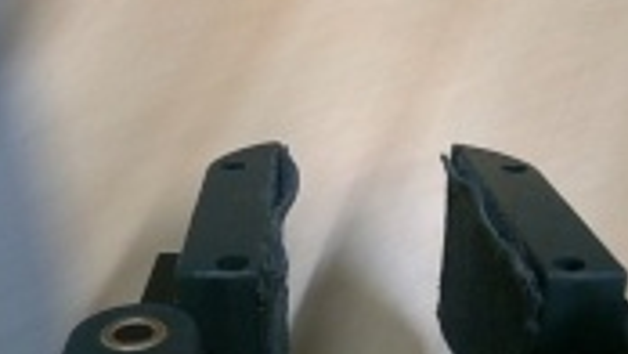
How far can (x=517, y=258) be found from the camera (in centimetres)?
8.6

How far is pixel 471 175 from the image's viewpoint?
4.25 inches

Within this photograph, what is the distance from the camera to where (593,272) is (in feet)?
0.260

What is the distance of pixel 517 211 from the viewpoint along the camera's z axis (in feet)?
0.307

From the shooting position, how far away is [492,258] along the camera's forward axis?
9.3 centimetres

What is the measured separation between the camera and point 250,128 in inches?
6.51

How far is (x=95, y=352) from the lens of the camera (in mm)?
73
